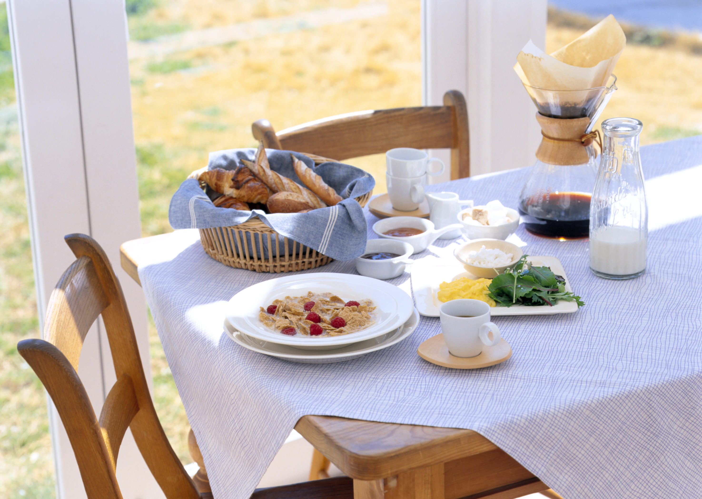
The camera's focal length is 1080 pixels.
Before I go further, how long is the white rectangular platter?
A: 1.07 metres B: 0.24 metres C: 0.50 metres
B: 0.24 metres
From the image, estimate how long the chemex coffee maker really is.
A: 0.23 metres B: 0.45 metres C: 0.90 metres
A: 0.23 metres
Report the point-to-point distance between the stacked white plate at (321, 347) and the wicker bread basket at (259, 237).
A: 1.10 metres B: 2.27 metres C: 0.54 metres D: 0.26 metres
D: 0.26 metres
